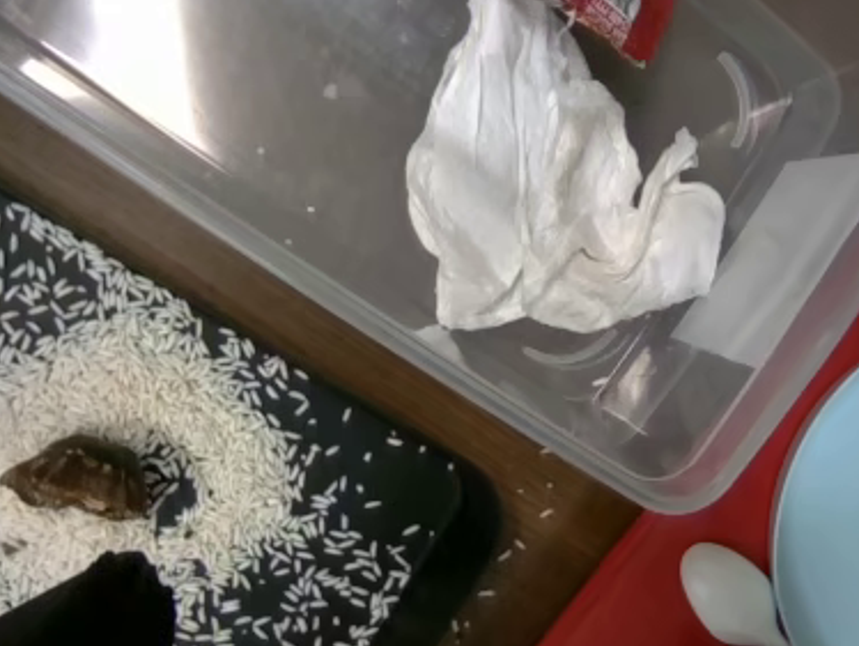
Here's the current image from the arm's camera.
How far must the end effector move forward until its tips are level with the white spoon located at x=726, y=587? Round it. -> Something like 17 cm.
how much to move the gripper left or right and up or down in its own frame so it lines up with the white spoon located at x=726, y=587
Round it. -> You'd move 9 cm right and 17 cm down.
